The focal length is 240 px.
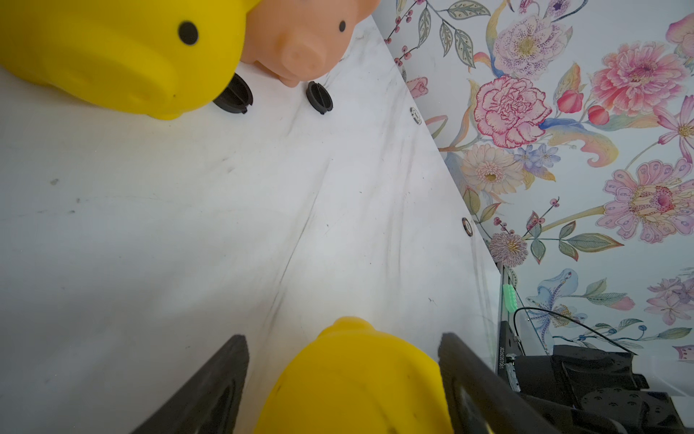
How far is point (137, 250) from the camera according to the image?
116 millimetres

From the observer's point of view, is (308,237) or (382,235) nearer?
(308,237)

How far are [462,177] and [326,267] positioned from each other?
1.820ft

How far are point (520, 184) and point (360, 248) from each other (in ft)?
1.734

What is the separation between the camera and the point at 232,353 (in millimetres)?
83

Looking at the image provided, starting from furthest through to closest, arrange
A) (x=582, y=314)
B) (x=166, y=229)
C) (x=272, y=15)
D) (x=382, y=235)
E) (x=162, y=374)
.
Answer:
(x=582, y=314) → (x=382, y=235) → (x=272, y=15) → (x=166, y=229) → (x=162, y=374)

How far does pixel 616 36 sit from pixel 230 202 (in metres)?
0.693

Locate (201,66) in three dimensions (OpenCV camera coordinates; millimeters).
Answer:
(-60, -57, 102)

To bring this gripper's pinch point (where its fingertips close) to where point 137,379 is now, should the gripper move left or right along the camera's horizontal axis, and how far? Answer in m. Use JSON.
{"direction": "left", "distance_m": 0.086}

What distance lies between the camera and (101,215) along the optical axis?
11.2cm

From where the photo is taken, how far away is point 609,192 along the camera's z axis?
49.5cm

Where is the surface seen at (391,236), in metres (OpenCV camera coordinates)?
(0.056, 0.028, 0.286)

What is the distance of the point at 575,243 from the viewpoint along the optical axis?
1.793 feet

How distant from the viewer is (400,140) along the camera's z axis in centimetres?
41.7

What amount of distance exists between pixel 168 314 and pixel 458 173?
65.8 cm

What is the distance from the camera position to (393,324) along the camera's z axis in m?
0.233

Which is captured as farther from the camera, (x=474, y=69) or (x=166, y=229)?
(x=474, y=69)

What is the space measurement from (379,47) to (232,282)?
1.805 feet

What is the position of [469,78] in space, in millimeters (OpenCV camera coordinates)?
(293, -292, 568)

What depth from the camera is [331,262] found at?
204mm

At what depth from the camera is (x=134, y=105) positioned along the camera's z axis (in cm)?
10.0

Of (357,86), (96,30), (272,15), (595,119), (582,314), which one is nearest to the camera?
(96,30)

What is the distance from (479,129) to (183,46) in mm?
638

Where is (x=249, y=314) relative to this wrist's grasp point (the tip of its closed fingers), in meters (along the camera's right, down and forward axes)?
(-0.055, 0.006, 0.048)

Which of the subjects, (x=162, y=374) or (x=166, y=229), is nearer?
(x=162, y=374)

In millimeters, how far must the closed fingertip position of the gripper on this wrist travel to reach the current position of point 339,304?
100

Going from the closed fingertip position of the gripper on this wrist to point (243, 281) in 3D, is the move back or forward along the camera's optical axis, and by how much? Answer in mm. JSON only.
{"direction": "forward", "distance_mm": 51}
